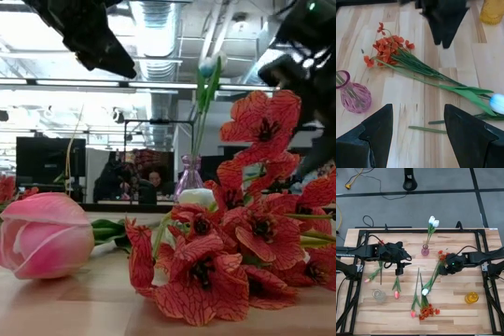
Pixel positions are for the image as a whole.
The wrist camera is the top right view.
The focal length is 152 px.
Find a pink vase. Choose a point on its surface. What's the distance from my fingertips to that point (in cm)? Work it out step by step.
Where the fingertips would meet: at (418, 112), depth: about 11.0 cm
Pink vase: at (354, 95), depth: about 28.6 cm
Forward = object depth - fingertip depth = 28.6 - 11.0 = 17.6 cm
Right of the fingertips: about -10.5 cm
Down from the fingertips: about 0.0 cm
Straight-line distance = sqrt(forward^2 + right^2 + down^2) = sqrt(17.6^2 + (-10.5)^2 + 0.0^2) = 20.5 cm
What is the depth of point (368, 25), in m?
0.491
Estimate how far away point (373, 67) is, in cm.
40.1
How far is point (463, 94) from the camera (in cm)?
31.5
